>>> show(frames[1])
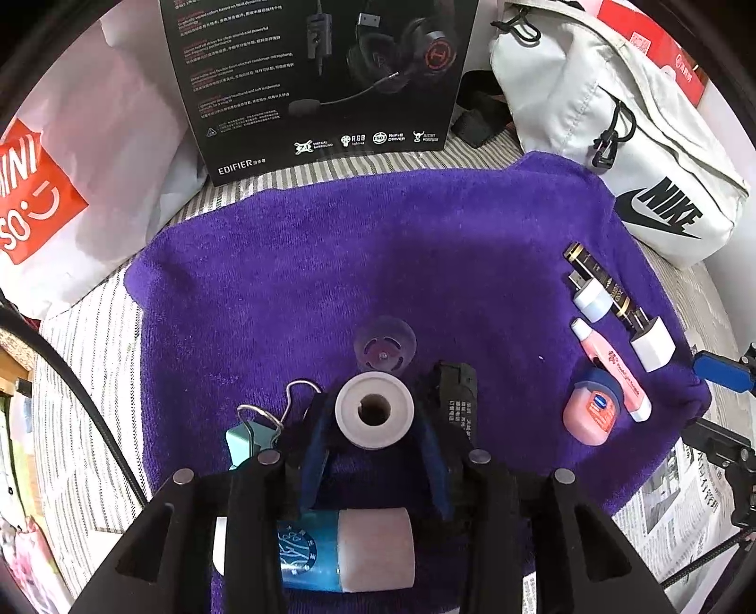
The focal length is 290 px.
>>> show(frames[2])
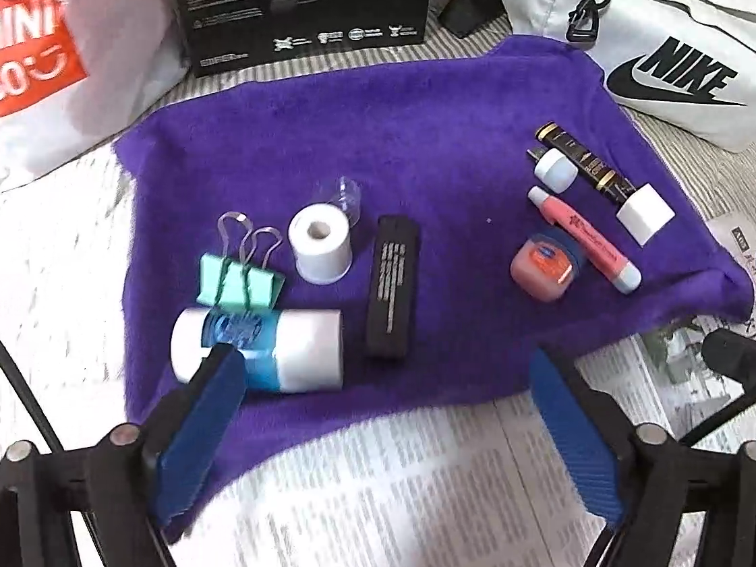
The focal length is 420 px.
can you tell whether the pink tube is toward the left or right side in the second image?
Right.
